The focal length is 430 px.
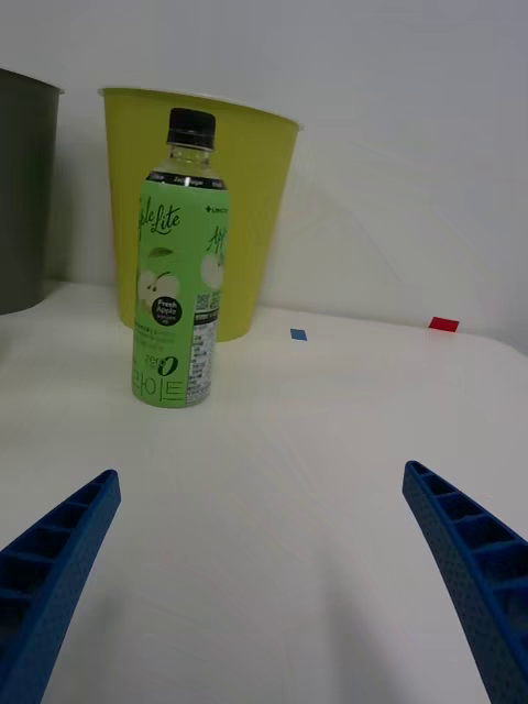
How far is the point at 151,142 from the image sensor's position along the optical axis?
1.240 ft

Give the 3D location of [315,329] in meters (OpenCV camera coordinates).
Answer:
(0.070, -0.031, 0.575)

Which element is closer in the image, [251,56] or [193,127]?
[193,127]

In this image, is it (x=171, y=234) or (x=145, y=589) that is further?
(x=171, y=234)

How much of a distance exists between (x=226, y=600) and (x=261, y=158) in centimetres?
36.5

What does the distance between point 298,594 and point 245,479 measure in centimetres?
8.3

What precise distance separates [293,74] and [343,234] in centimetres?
20.9

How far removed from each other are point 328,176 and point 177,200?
1.188ft

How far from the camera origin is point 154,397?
32.9cm

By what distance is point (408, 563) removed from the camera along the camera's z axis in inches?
8.97

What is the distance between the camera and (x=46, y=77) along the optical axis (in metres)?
0.511

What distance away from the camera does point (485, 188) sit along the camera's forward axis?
0.593 m

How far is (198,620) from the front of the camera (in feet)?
0.597

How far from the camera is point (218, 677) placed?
0.163m

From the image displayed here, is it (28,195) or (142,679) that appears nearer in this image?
(142,679)

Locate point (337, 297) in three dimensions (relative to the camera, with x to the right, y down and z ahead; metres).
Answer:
(0.111, -0.083, 0.645)

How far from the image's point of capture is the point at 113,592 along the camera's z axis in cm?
18.8

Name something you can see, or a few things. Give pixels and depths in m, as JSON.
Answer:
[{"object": "green bottle", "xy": [179, 278], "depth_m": 0.292}]
